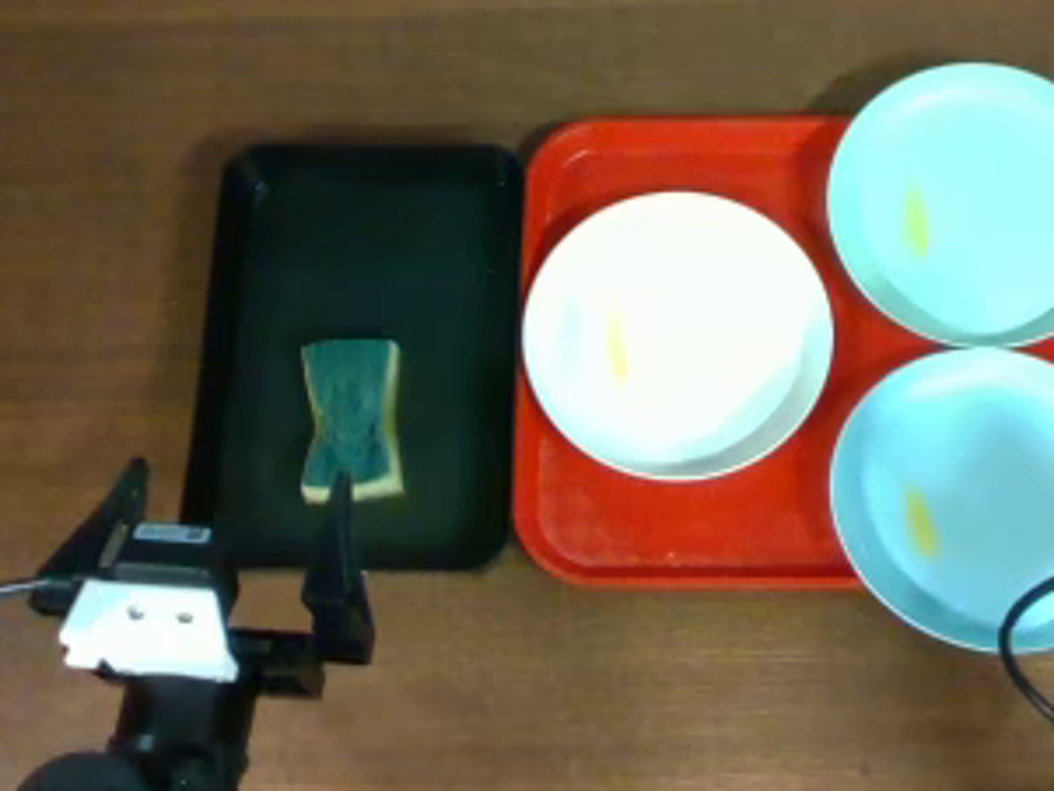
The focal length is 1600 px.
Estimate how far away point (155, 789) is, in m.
0.61
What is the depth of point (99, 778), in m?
0.60
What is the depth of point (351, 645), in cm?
72.7
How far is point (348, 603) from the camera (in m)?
0.70
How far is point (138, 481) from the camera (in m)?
0.76
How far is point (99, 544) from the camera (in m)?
0.73
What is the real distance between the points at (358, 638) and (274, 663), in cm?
4.6
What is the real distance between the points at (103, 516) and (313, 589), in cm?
11.2
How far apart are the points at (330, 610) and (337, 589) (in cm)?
1.1
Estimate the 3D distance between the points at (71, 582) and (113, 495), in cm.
5.1
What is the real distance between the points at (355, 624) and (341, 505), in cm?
5.9
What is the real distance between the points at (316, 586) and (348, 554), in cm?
5.1
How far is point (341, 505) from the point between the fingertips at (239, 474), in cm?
5.6
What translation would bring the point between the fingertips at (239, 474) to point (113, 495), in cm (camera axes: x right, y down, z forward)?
-5.3, 0.8, -2.0
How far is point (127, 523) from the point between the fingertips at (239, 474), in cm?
5.8
